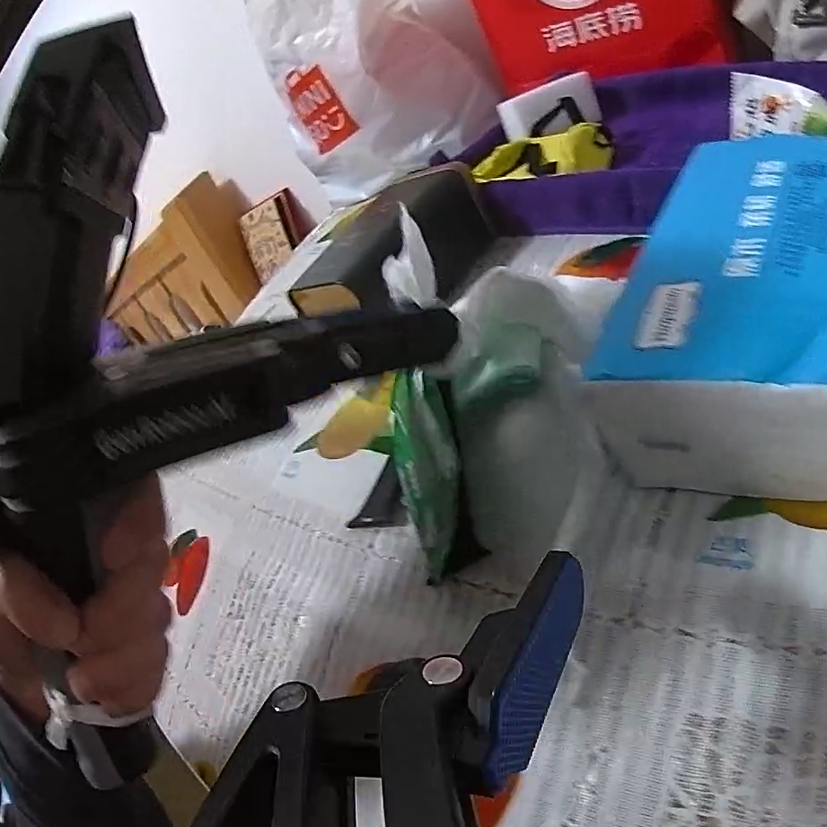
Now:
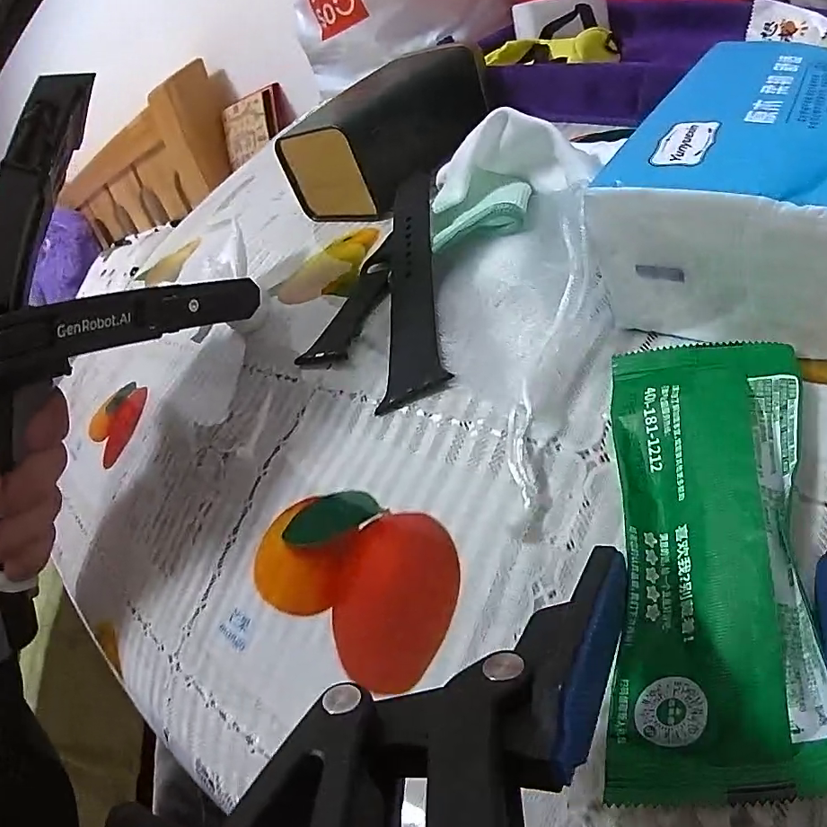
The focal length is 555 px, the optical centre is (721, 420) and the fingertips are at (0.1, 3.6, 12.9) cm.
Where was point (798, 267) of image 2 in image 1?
[793, 435]
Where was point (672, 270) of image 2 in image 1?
[674, 443]
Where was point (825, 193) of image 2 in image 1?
[809, 367]
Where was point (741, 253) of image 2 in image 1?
[735, 428]
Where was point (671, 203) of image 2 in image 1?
[660, 393]
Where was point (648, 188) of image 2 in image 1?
[636, 379]
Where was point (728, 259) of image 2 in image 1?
[725, 433]
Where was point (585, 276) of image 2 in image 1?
[596, 447]
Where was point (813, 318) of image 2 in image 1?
[817, 471]
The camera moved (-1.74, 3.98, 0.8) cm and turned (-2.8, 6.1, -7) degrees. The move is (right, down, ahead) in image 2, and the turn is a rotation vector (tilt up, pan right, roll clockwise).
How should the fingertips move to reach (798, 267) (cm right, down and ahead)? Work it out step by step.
In image 1: (793, 435)
Lens distortion: small
With the camera's turn undone = (793, 435) rotated by (2.8, -6.1, 7) degrees = (733, 413)
Parallax in y = 413 - 267 = 146 px
Pixels from centre = 413 - 420 = -7 px
Depth = (focal length * move down - pixels from centre * move ahead) / parallax = (555 * 3.98 - (-7) * 0.8) / 146 = (2208.9 - (-5.6)) / 146 = 2214.5 / 146 = 15.2 cm
Right of the camera: about 2.2 cm
Down from the camera: about -4.4 cm
From the fingertips = (right, down, depth) - fingertips = (2.2, -4.4, 15.2) - (0.1, 3.6, 12.9) = (2.1, -8.0, 2.3) cm
Is that point where the fingertips would close? no
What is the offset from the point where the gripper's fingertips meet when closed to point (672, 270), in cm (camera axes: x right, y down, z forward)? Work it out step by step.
In image 1: (674, 443)
Lens distortion: small
With the camera's turn undone = (674, 443) rotated by (2.8, -6.1, 7) degrees = (613, 406)
Parallax in y = 406 - 270 = 136 px
Pixels from centre = 406 - 420 = -14 px
Depth = (focal length * move down - pixels from centre * move ahead) / parallax = (555 * 3.98 - (-14) * 0.8) / 136 = (2208.9 - (-11.2)) / 136 = 2220.1 / 136 = 16.3 cm
Right of the camera = (x - centre x) * depth / focal length = (672 - 721) * 16.3 / 555 = -1.4 cm
Down from the camera = (y - centre y) * depth / focal length = (270 - 420) * 16.3 / 555 = -4.4 cm
From the fingertips = (right, down, depth) - fingertips = (-1.4, -4.4, 16.3) - (0.1, 3.6, 12.9) = (-1.5, -8.0, 3.4) cm
Is that point where the fingertips would close? no
